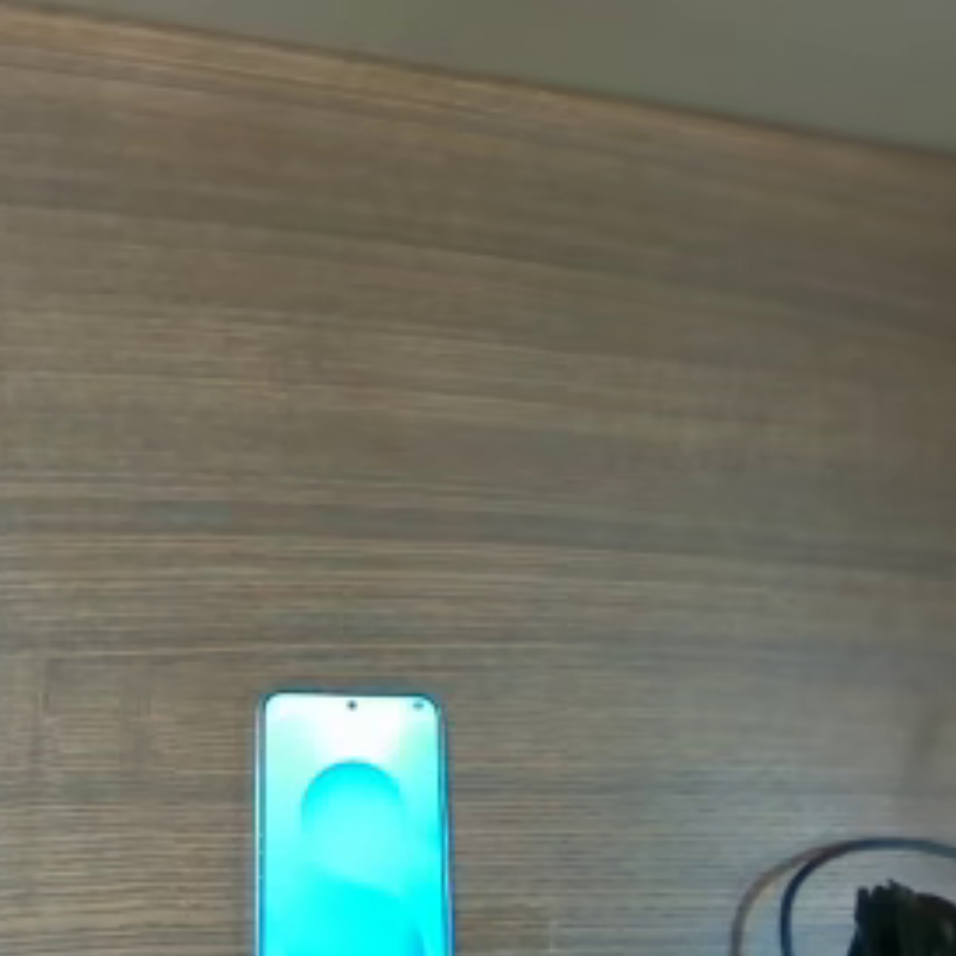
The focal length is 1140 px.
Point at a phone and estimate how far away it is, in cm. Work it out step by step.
Position in the image: (355, 824)
Edges: (258, 907), (450, 901)
Apparent size = √((450 - 258)² + (907 - 901)²) = 192 px
Physical size ≈ 7.0 cm
Depth = focal length × physical size / apparent size = 1140 × 7.0 / 192 = 41.6 cm
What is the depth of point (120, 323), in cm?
45.6
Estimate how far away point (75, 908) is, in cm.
38.9
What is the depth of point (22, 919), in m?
0.384
